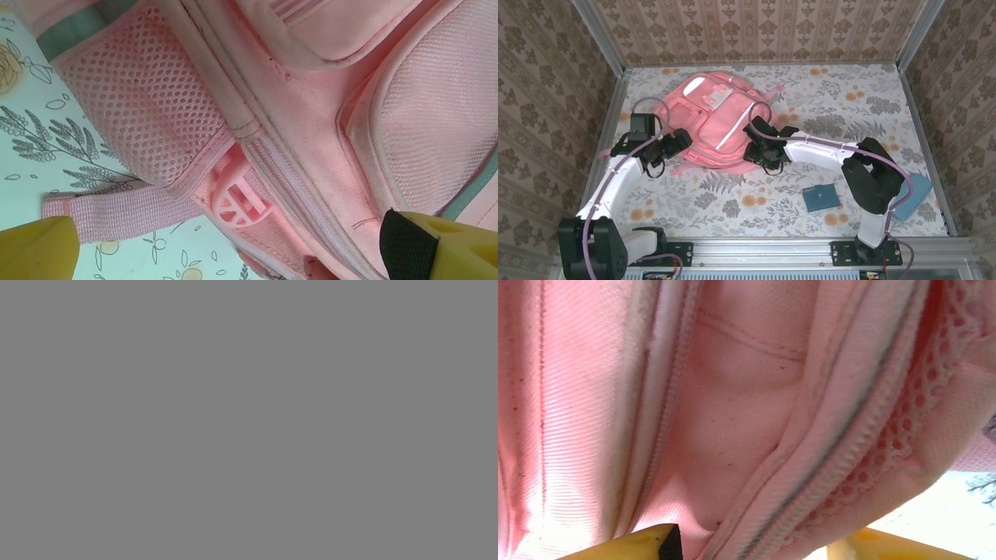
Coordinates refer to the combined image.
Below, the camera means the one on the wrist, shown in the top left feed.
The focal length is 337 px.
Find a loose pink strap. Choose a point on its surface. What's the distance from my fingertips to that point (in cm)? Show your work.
Where the fingertips would meet: pixel (231, 229), depth ≈ 9.4 cm
Loose pink strap: pixel (109, 211), depth ≈ 18.3 cm
Forward = object depth − fingertip depth = 18.3 − 9.4 = 8.9 cm
Right of the fingertips ≈ -6.5 cm
Down from the fingertips ≈ 2.3 cm
Straight-line distance = √(forward² + right² + down²) = √(8.9² + (-6.5)² + 2.3²) = 11.3 cm
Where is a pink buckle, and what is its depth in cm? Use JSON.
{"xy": [244, 196], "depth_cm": 16.2}
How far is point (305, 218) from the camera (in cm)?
15.8
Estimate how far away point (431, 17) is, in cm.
15.7
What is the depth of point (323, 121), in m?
0.153
